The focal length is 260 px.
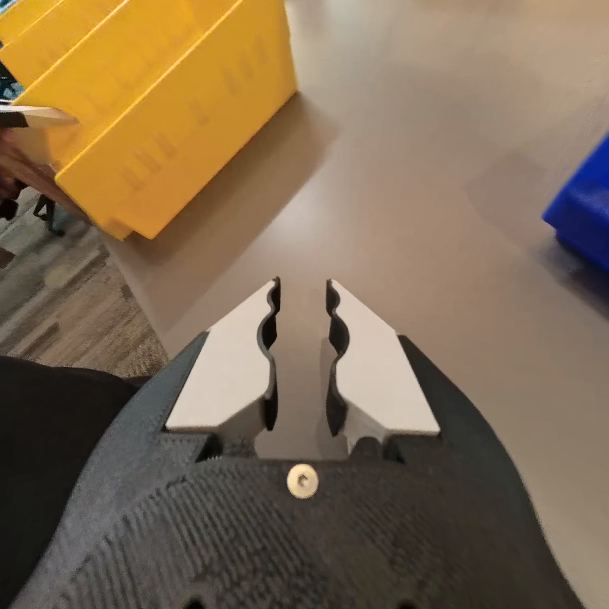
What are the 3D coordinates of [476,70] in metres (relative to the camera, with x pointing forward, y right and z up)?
(0.256, 0.172, 0.234)

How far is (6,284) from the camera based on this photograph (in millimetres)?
2141

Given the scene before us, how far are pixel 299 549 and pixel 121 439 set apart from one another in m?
0.05

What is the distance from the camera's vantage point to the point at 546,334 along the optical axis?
16.4 centimetres

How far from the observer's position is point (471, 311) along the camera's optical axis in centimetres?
18.1

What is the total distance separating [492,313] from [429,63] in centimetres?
28.5

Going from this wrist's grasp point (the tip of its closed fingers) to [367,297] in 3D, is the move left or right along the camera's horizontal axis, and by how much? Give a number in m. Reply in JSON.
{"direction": "right", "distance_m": 0.050}

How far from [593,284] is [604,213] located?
0.195 ft

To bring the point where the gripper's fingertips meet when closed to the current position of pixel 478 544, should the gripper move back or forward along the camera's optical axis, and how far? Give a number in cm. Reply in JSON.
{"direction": "back", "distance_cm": 11.0}

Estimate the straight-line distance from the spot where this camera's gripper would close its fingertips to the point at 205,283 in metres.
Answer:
0.14

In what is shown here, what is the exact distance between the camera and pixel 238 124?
28.7 centimetres

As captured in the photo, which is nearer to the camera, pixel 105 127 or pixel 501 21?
pixel 501 21

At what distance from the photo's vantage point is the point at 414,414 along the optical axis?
66 mm

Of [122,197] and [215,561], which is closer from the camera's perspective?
[215,561]

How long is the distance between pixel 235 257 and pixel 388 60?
293 millimetres

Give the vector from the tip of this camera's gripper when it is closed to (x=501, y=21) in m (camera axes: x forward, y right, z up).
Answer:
(0.116, 0.208, 0.283)

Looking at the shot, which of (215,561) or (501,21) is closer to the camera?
(215,561)

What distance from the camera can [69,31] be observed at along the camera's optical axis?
0.42 m

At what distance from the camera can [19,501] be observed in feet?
0.55

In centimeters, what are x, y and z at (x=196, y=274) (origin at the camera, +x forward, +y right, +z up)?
(26.5, -11.2, 3.1)

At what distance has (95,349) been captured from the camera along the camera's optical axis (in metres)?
1.61

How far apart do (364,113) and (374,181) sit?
0.319ft

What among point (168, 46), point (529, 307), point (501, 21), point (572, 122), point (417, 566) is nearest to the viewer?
point (417, 566)

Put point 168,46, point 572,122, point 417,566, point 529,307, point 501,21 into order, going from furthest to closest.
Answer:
point 168,46, point 501,21, point 572,122, point 529,307, point 417,566

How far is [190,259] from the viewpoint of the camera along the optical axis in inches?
10.81

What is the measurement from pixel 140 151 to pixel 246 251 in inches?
5.07

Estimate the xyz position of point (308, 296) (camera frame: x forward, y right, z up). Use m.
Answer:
(0.221, 0.003, 0.007)
